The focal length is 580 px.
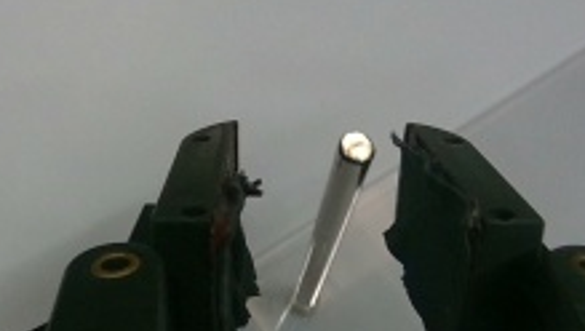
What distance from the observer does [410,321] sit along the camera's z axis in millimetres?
152

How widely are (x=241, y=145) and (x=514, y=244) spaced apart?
0.109 meters

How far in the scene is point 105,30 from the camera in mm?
193

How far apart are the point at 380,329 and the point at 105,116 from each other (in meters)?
0.101

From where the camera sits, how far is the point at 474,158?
9.3cm

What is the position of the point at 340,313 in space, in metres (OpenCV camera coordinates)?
(0.012, 0.038, 0.151)

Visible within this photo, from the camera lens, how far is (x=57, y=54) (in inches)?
7.26

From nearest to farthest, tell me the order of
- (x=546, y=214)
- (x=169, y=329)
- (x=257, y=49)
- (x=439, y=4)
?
(x=169, y=329) < (x=546, y=214) < (x=257, y=49) < (x=439, y=4)

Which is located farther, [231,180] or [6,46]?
[6,46]

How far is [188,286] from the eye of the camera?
0.073 meters

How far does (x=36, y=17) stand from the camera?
192 millimetres

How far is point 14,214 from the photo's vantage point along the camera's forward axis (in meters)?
0.153

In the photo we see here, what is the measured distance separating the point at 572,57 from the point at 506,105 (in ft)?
0.131

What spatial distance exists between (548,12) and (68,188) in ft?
0.611

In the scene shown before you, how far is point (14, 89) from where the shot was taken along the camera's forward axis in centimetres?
17.5

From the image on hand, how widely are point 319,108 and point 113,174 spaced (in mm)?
67

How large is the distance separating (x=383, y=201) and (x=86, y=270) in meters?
0.114

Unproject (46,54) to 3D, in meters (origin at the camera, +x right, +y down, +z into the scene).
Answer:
(-0.080, -0.036, 0.184)

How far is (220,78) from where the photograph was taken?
18.7 centimetres

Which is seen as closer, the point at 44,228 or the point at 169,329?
the point at 169,329

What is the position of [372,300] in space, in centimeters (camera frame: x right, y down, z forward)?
(2.1, 3.5, 15.4)

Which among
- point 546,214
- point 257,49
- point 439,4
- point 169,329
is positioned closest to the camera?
point 169,329

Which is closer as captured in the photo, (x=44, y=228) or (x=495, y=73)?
(x=44, y=228)
